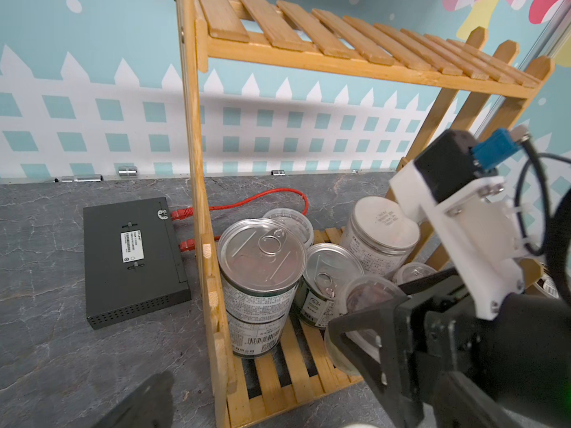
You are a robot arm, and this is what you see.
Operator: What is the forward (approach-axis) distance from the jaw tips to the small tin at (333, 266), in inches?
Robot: Approximately 8 in.
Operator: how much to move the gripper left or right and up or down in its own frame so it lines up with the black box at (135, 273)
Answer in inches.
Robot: It's 7 in to the left and 4 in down in the gripper's frame.
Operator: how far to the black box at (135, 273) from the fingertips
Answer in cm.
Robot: 29 cm.
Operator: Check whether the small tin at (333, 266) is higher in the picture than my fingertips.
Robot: Yes.
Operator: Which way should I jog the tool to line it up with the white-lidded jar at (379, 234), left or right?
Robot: Looks like right.
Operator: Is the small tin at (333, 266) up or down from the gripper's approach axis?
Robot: For pointing at the small tin at (333, 266), the required vertical shift in the gripper's frame is down.
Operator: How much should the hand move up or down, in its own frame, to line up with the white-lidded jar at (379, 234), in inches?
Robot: You'd move 2 in down.
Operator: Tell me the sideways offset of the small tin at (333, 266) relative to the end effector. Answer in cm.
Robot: Just about 4 cm to the right.
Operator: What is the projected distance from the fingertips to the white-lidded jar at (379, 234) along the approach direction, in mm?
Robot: 212 mm along the approach axis.
